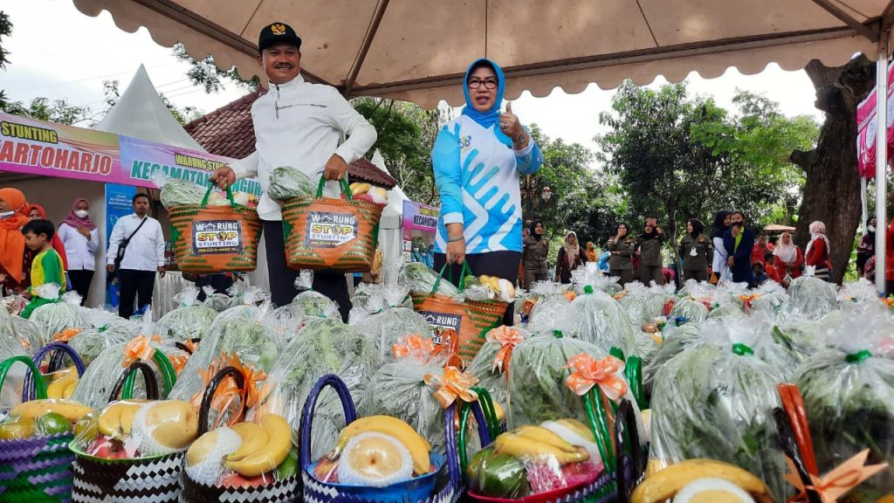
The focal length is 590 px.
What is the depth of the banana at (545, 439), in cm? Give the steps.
Edge pixels: (516, 429), (576, 449)
Real size ≈ 12.6 cm
Size in pixels = √((576 − 516)² + (449 − 429)²) = 63 px
Depth = focal length × real size ÷ size in pixels = 590 × 12.6 ÷ 63 = 118.0 cm
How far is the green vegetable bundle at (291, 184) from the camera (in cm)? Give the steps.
Edge pixels: (268, 184), (316, 184)
Real size ≈ 23.4 cm
Size in pixels = 316 − 268 = 48 px
Depth = focal length × real size ÷ size in pixels = 590 × 23.4 ÷ 48 = 287.6 cm
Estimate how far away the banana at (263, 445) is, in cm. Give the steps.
Edge pixels: (225, 457), (286, 457)
Real size ≈ 12.8 cm
Size in pixels = 286 − 225 = 61 px
Depth = focal length × real size ÷ size in pixels = 590 × 12.8 ÷ 61 = 123.8 cm
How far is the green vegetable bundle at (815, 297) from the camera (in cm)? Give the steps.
Edge pixels: (787, 295), (837, 295)
Real size ≈ 31.1 cm
Size in pixels = 837 − 787 = 50 px
Depth = focal length × real size ÷ size in pixels = 590 × 31.1 ÷ 50 = 367.0 cm
